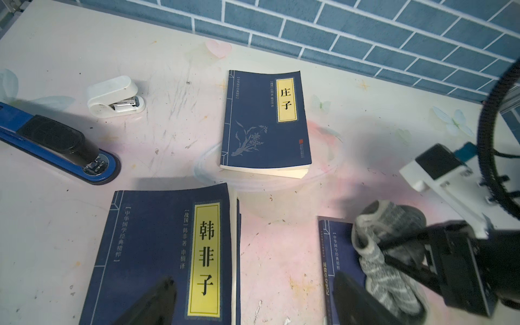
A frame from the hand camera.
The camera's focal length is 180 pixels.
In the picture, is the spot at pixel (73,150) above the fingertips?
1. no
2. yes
2.
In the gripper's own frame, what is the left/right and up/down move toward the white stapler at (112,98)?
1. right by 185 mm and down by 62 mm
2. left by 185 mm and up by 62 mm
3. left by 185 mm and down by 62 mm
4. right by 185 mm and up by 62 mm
2.
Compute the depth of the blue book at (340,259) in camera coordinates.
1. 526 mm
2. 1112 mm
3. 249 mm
3.
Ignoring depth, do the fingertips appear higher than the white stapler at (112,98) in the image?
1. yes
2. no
2.
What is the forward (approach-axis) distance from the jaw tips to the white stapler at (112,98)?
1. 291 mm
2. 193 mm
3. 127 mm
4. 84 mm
2.
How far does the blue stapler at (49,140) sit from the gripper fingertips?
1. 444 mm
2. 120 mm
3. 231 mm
3.
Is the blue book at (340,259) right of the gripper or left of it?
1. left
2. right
2.
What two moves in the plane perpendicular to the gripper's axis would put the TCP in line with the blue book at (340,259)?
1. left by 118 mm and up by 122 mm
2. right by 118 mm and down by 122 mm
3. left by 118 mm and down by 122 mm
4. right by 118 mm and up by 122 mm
2.
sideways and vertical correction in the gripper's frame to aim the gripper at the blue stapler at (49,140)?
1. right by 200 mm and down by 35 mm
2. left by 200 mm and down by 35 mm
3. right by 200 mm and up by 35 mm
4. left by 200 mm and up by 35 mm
4.
